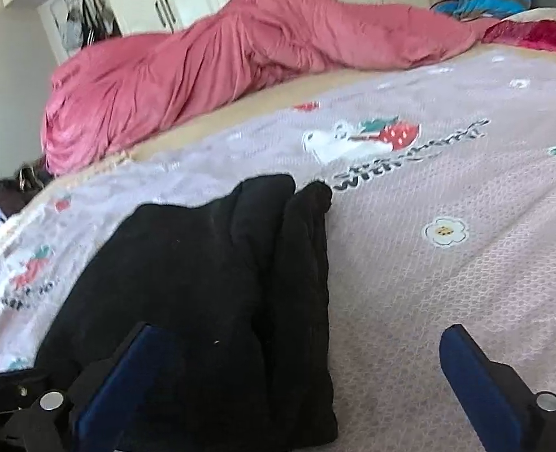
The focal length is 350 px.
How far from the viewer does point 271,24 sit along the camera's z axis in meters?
1.065

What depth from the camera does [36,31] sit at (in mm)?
2401

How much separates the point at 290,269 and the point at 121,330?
0.328 feet

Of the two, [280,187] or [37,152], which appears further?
[37,152]

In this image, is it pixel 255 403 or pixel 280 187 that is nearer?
pixel 255 403

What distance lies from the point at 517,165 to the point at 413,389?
218mm

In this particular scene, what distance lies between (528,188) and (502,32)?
1000 millimetres

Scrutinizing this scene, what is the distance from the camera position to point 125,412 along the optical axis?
78 mm

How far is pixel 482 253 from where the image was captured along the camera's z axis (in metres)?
0.192

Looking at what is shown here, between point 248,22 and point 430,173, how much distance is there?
1038 mm

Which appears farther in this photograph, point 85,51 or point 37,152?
point 37,152

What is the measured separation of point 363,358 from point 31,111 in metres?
3.201

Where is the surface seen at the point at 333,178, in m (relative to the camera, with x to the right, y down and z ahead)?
(0.057, -0.049, 0.353)

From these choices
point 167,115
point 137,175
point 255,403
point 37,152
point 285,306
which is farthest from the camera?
point 37,152

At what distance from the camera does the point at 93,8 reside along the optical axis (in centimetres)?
250.9

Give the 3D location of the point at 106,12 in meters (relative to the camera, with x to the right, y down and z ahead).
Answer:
(-1.666, -2.020, 2.550)

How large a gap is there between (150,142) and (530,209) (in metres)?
1.087

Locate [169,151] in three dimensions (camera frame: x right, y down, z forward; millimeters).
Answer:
(-235, -160, 715)

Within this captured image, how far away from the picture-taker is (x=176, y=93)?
1.086 meters

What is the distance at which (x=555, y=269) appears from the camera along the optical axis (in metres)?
0.155

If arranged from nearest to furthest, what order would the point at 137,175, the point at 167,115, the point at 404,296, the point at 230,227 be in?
the point at 404,296 < the point at 230,227 < the point at 137,175 < the point at 167,115

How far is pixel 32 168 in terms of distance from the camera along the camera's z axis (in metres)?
1.904

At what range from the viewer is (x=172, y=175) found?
0.550m
